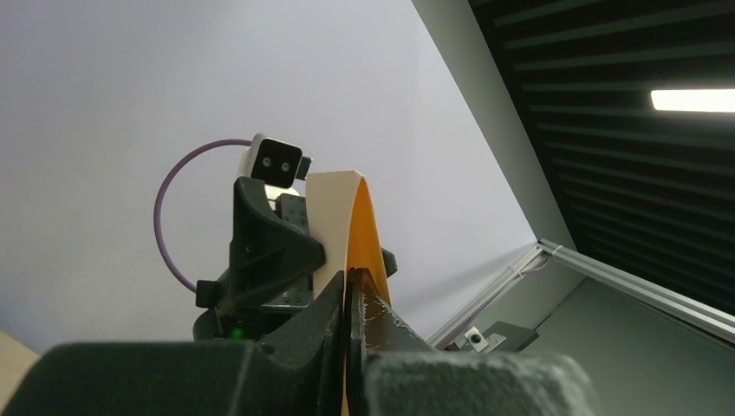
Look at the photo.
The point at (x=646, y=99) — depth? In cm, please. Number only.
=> 177.9
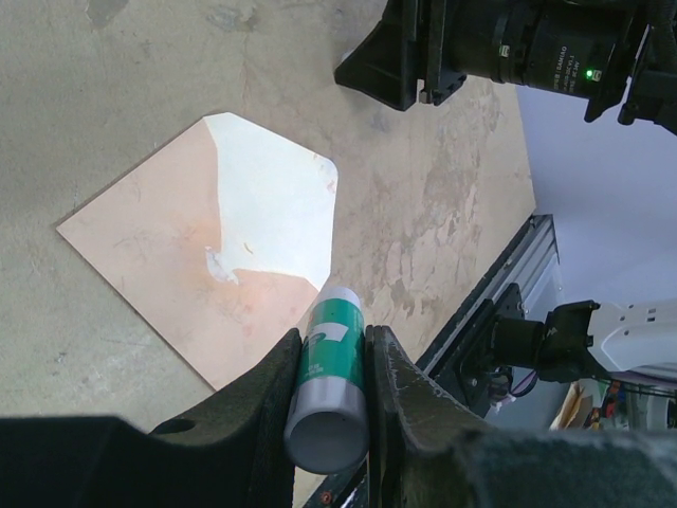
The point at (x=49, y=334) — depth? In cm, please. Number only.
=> 24.0
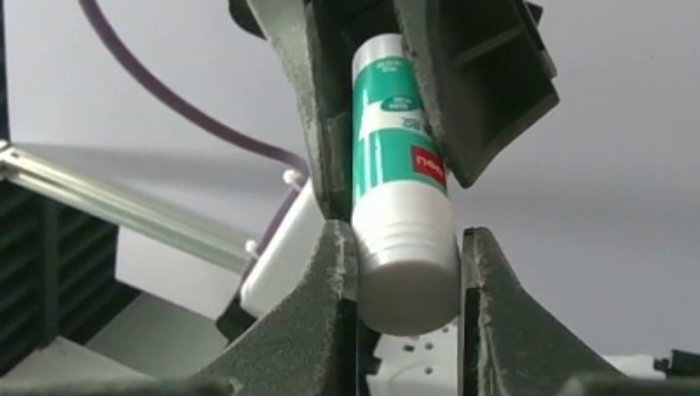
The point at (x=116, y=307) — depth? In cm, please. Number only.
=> 404.1
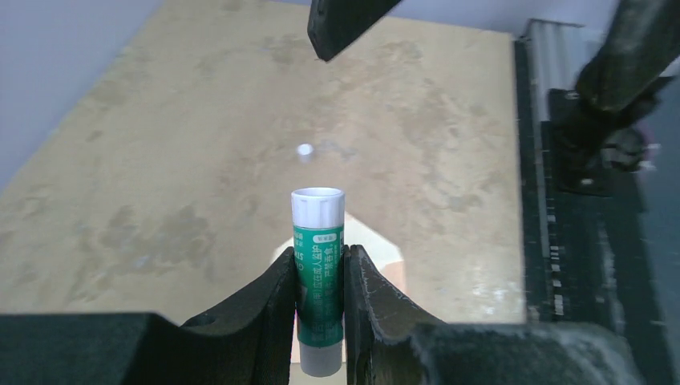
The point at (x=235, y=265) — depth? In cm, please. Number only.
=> 42.1
